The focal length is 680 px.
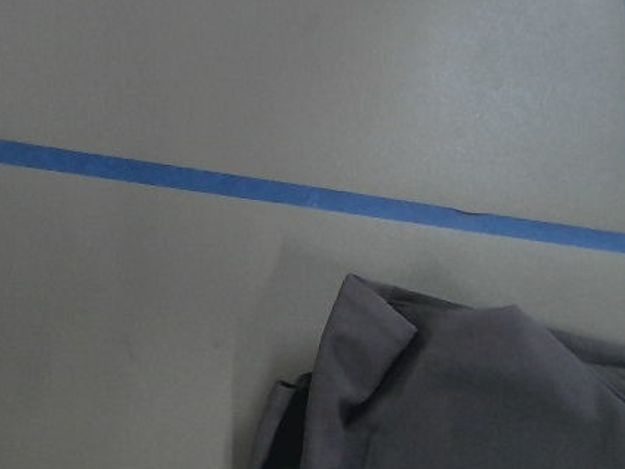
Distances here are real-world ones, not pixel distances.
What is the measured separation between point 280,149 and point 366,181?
41mm

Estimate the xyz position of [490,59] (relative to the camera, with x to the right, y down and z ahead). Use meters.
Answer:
(0.088, -0.087, 0.333)

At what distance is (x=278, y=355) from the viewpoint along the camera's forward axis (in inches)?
10.96

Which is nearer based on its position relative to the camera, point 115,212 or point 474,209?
point 115,212

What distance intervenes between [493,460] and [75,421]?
16.3 cm

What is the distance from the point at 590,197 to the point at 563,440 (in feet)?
0.37

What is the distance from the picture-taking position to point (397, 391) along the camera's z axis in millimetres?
276

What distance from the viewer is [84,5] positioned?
12.07 inches

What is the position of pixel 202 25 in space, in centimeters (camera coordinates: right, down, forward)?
(-5.0, -9.5, 31.3)

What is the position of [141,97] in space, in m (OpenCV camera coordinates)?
(-0.073, -0.059, 0.299)

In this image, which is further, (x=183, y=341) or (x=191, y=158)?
(x=191, y=158)

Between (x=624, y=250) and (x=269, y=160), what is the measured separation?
6.76 inches

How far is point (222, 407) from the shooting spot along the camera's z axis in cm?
27.0

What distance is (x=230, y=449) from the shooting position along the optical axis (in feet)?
0.88

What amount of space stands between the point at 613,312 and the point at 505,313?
2.42 inches

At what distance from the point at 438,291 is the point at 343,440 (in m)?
0.07

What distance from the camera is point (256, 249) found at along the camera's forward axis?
0.29m

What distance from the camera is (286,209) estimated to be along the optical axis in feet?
0.97

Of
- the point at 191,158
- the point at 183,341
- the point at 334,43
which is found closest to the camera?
the point at 183,341

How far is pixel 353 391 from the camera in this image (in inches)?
10.71

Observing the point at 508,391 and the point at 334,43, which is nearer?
the point at 508,391

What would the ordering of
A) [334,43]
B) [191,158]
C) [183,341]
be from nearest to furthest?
[183,341]
[191,158]
[334,43]

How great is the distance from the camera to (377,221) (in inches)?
11.83
